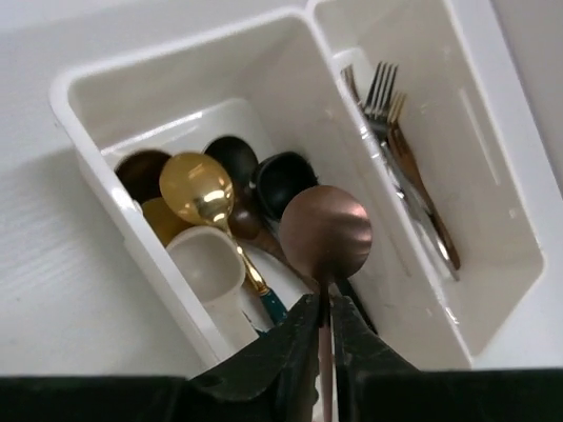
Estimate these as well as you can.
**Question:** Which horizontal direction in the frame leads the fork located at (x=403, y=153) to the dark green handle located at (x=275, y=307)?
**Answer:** left

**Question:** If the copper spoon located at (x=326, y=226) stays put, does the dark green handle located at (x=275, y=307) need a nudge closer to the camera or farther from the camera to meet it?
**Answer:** closer

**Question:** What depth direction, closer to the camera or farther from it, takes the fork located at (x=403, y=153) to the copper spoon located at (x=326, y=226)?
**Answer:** closer

